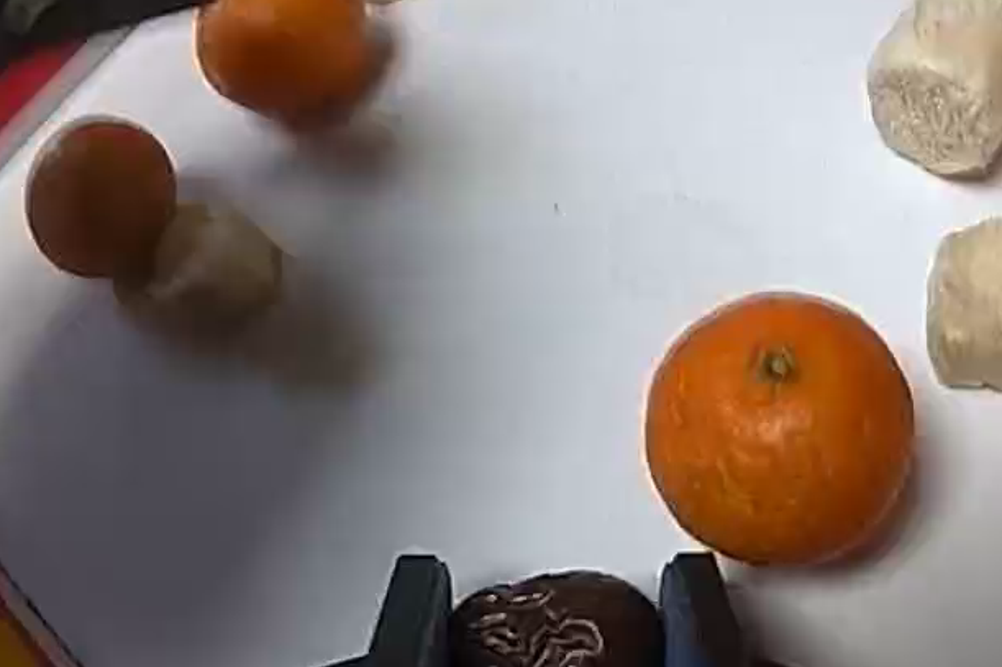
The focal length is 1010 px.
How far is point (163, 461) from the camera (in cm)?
16.6
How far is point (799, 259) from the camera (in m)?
0.152
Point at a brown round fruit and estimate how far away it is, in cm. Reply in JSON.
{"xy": [99, 199], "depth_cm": 17.4}
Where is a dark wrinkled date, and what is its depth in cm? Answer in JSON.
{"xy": [555, 643], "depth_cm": 11.6}
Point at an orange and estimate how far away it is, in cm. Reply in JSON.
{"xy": [783, 413], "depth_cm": 10.8}
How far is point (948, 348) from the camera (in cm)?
12.9
